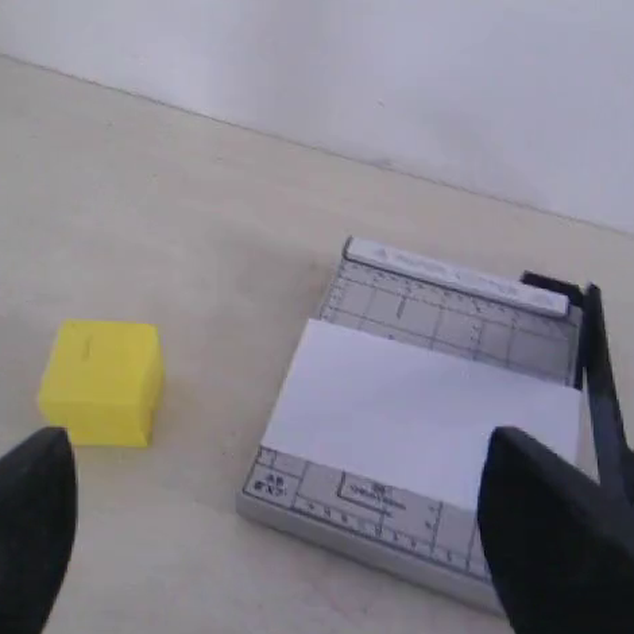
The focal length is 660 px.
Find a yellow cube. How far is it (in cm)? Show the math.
Location: (103, 381)
Opposite edges: (97, 444), (104, 321)
Apparent span = sqrt((104 - 97)^2 + (444 - 321)^2) = 123 px
Actual span ≈ 8.1 cm
Distance from the camera = focal length * actual span / apparent span = 660 * 8.1 / 123 = 43.5 cm
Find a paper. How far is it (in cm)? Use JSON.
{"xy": [390, 412], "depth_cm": 42.4}
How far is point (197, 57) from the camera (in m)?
0.624
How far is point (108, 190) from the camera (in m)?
0.609
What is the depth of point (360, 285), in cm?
49.2
